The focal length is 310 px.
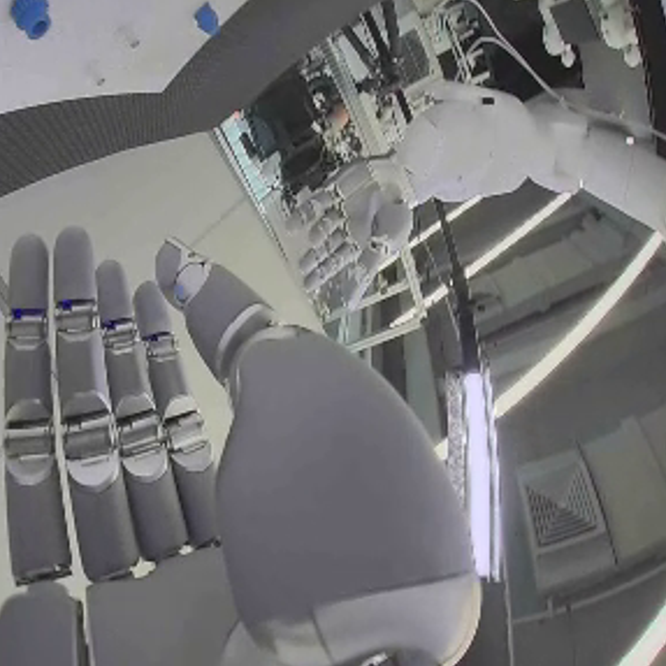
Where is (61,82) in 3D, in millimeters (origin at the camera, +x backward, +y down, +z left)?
(-167, -182, 214)

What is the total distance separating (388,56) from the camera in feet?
2.402

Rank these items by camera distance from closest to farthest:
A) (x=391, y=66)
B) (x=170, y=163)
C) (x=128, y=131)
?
(x=128, y=131), (x=391, y=66), (x=170, y=163)

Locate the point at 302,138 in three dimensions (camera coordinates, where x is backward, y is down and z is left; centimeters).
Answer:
(-182.0, -96.5, 14.5)

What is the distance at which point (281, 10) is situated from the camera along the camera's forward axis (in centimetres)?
35.7

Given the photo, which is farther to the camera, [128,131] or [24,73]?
[128,131]

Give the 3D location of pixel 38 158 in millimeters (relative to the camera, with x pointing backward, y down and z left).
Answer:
(-221, -167, 308)

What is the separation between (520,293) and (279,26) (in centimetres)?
391.9

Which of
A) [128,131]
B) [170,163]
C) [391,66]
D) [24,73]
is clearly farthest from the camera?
[170,163]

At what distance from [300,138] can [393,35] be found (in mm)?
1230

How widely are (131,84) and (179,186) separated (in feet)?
3.549

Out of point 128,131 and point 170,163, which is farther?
point 170,163

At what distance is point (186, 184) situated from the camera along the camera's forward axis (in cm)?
122.7

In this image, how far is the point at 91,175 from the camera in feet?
3.041

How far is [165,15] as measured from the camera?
206 millimetres

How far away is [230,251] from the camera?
1318mm

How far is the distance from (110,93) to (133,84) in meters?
0.031

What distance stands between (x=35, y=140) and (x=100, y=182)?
3.382 feet

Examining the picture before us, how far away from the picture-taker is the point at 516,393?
1798mm

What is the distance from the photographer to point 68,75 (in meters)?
0.167

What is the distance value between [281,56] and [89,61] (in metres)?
0.445

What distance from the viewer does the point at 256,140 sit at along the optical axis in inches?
71.02

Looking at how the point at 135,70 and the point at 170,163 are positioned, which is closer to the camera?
the point at 135,70
